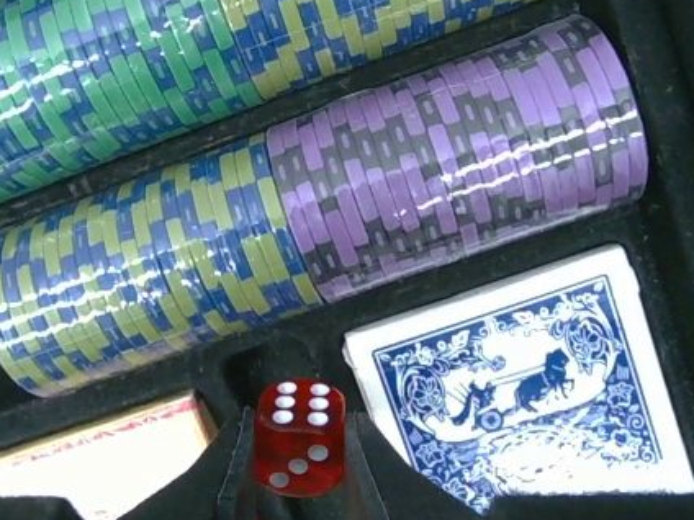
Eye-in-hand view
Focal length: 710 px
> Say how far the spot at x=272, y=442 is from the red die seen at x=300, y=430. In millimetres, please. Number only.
5
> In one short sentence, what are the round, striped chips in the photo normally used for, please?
They are normally used for placing bets in games such as poker.
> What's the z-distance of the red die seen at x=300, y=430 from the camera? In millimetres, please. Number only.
125
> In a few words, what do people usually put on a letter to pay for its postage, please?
A postage stamp
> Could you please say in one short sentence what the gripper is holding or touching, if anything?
The gripper is holding a translucent red die with white dots.
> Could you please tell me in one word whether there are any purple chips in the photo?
Yes
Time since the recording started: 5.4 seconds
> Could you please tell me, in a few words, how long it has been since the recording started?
5.4 seconds
